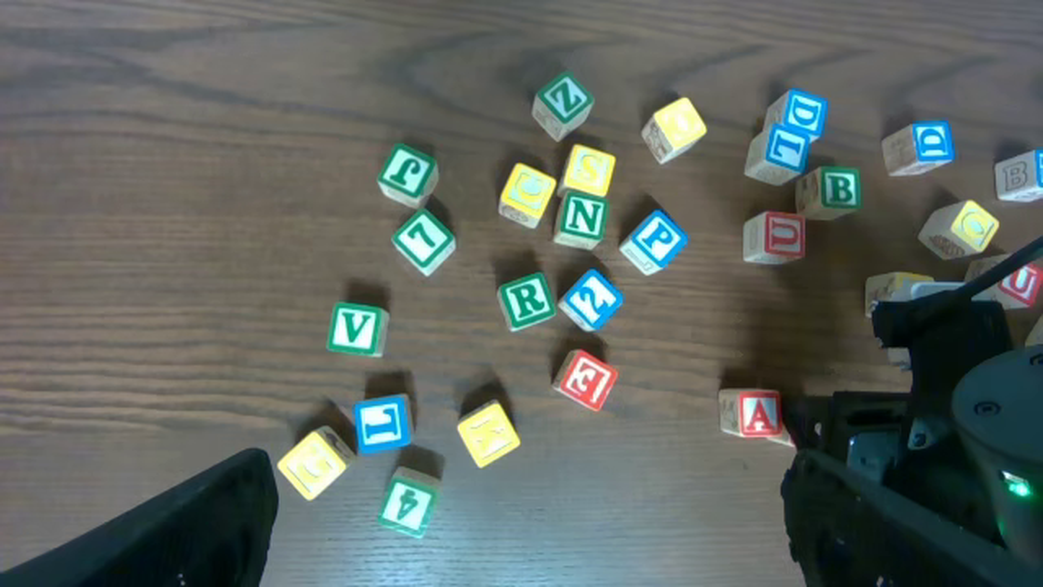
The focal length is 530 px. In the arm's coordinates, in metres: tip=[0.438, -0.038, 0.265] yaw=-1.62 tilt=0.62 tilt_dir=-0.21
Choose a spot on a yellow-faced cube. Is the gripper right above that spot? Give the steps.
Yellow-faced cube: pixel (320, 457)
Where the gripper would land: (478, 407)
Offset right in the picture ≈ -0.094 m
Offset up in the picture ≈ -0.031 m
Picture right, in the arm's axes = (cos(yaw), sin(yaw)) = (cos(-1.62), sin(-1.62)) = (-0.049, -0.999)
Picture up, in the arm's axes = (-sin(yaw), cos(yaw)) = (0.999, -0.049)
Move = offset right × picture right + offset up × picture up = -0.094 × (-0.049, -0.999) + (-0.031) × (0.999, -0.049) = (-0.026, 0.095) m
Target = tip + move = (0.438, -0.038) + (-0.026, 0.095) = (0.412, 0.057) m
Distance to move = √((-0.026)² + 0.095²) = 0.098 m
Lined up (within 0.02 m)? 0.098 ≥ 0.02, so no
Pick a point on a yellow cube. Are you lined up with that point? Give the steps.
Yellow cube: pixel (486, 431)
Where the gripper would land: (478, 407)
Offset right in the picture ≈ 0.006 m
Offset up in the picture ≈ -0.014 m
Picture right, in the arm's axes = (cos(yaw), sin(yaw)) = (cos(-1.62), sin(-1.62)) = (-0.049, -0.999)
Picture up, in the arm's axes = (-sin(yaw), cos(yaw)) = (0.999, -0.049)
Move = offset right × picture right + offset up × picture up = 0.006 × (-0.049, -0.999) + (-0.014) × (0.999, -0.049) = (-0.014, -0.005) m
Target = tip + move = (0.438, -0.038) + (-0.014, -0.005) = (0.424, -0.043) m
Distance to move = √((-0.014)² + (-0.005)²) = 0.015 m
Lined up (within 0.02 m)? 0.015 < 0.02, so yes
